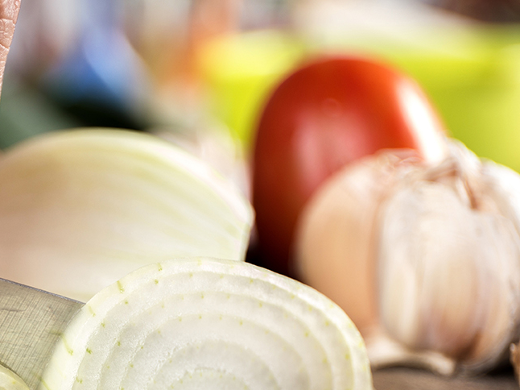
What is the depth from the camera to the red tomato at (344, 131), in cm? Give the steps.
Edge pixels: (257, 248), (437, 113)
Real span parallel to the image plane ≈ 5.4 cm
Span in pixels = √((437 - 257)² + (248 - 113)²) = 225 px
Focal length ≈ 2100 px
Depth = focal length · real span / span in pixels = 2100 · 5.4 / 225 = 50.4 cm
